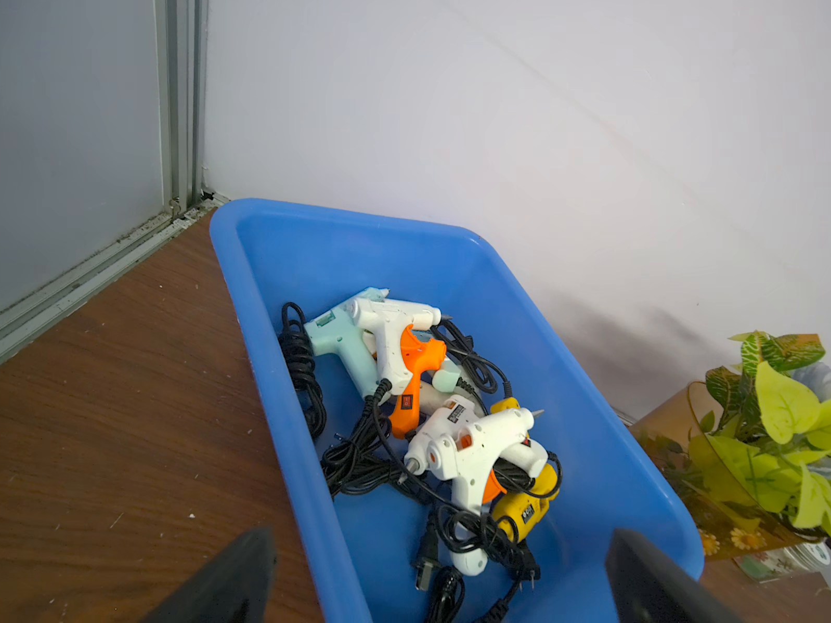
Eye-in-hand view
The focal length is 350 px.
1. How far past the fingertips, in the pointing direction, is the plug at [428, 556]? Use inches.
about 4.6 inches
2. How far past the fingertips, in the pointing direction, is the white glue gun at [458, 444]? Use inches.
about 6.2 inches
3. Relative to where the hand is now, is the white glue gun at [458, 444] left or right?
right
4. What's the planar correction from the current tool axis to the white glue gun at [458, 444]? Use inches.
right: 0.8 inches; down: 4.6 inches
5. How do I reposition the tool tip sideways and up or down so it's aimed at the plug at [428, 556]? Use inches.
left: 0.2 inches; down: 7.4 inches
